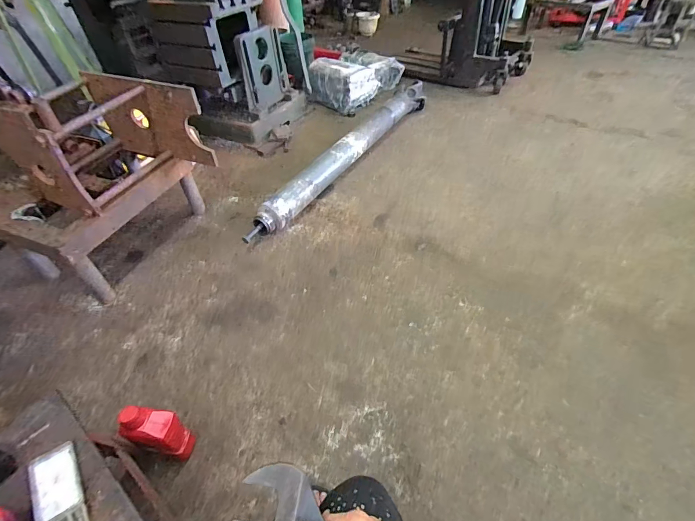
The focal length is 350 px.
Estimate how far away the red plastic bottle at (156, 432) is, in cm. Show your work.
Edges: (117, 415), (195, 443)
True size: about 20.5 cm
Size in the image = sqrt((195 - 117)^2 + (443 - 415)^2) = 83 px
Depth = focal length * true size / size in the image = 350 * 20.5 / 83 = 86.4 cm
